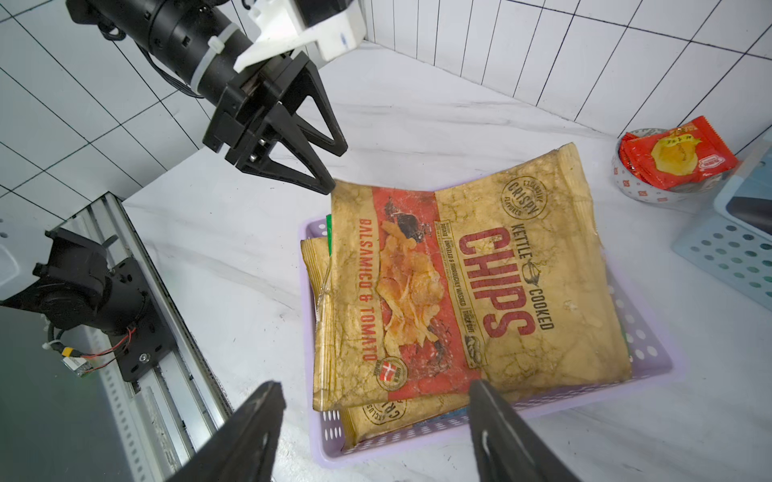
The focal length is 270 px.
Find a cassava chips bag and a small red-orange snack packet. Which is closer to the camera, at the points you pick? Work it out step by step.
Cassava chips bag: pixel (467, 292), depth ≈ 28.8 cm
Small red-orange snack packet: pixel (682, 156), depth ≈ 36.5 cm
Compare the depths: 28.8 < 36.5
Closer: cassava chips bag
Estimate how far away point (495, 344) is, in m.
0.266
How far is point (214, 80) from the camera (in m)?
0.213
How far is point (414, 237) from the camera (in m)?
0.298
